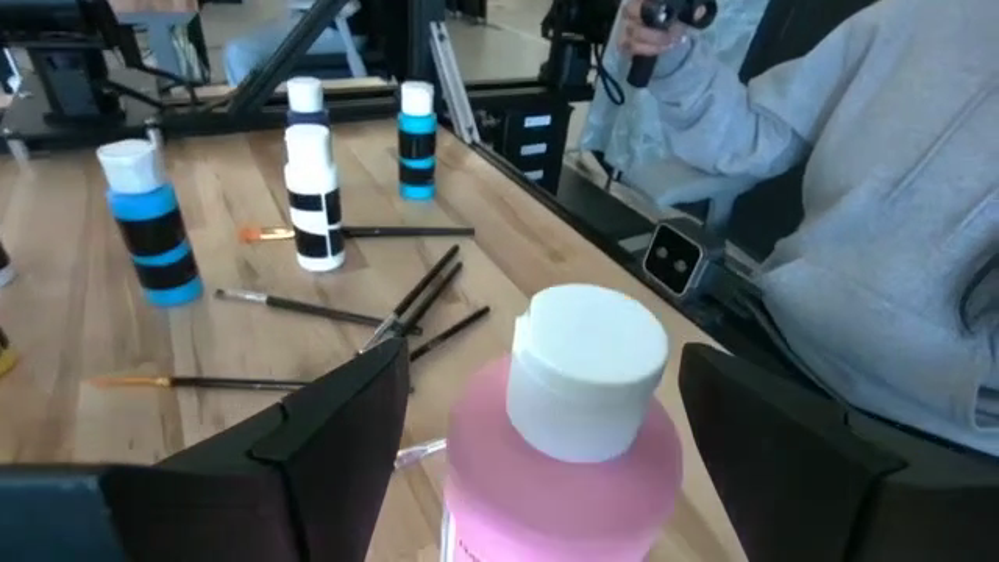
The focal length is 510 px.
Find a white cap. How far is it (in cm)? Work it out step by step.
Position in the image: (590, 345)
Opposite edges: (576, 461), (598, 287)
Size in the image = sqrt((598 - 576)**2 + (461 - 287)**2) = 175 px
Actual size ~ 3.3 cm
Depth = focal length * actual size / size in the image = 510 * 3.3 / 175 = 9.6 cm
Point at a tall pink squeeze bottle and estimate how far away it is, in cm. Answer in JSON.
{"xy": [564, 442], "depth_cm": 8.9}
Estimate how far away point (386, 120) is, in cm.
63.6
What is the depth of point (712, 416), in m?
0.093
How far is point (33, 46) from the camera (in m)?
0.446
